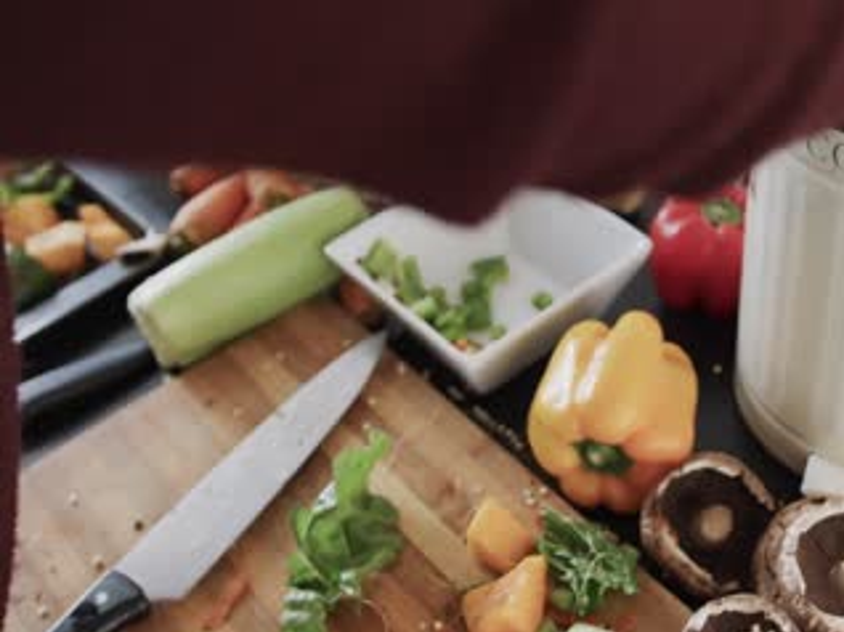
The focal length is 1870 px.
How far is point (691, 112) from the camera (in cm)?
54.6
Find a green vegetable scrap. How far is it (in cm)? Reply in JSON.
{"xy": [338, 543], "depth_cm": 84.8}
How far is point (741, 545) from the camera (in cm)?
84.5
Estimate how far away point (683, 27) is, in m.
0.535
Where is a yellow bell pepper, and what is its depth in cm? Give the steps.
Pixel: (614, 412)
Edges: (587, 505), (640, 312)
Apparent size = √((640 − 587)² + (505 − 312)²) = 200 px
True size ≈ 9.3 cm
Depth = focal length × true size / apparent size = 1870 × 9.3 / 200 = 87.0 cm
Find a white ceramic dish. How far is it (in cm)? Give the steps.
Pixel: (534, 258)
Edges: (333, 261), (640, 266)
Apparent size = √((640 − 333)² + (266 − 261)²) = 307 px
True size ≈ 16.1 cm
Depth = focal length × true size / apparent size = 1870 × 16.1 / 307 = 98.1 cm
